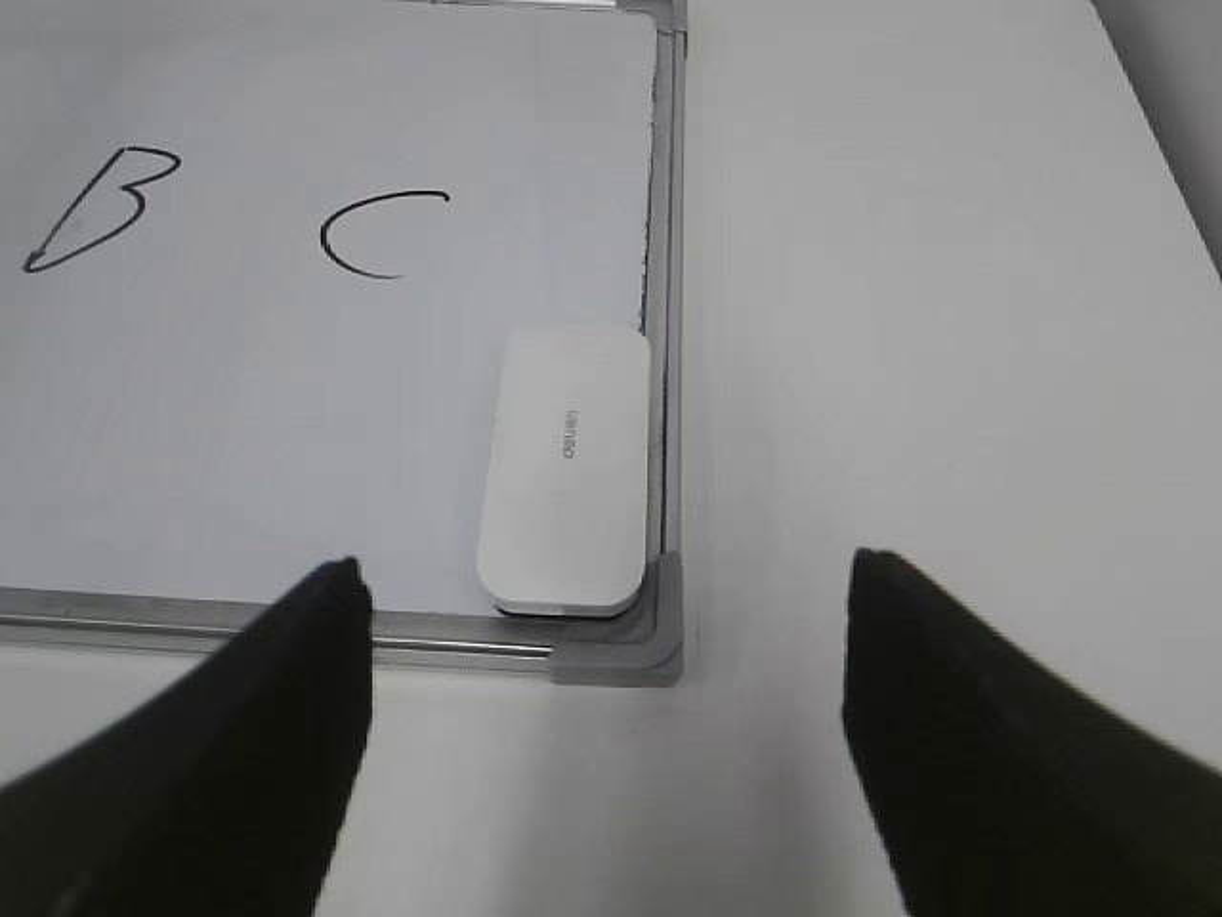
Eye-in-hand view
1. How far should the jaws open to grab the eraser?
61 millimeters
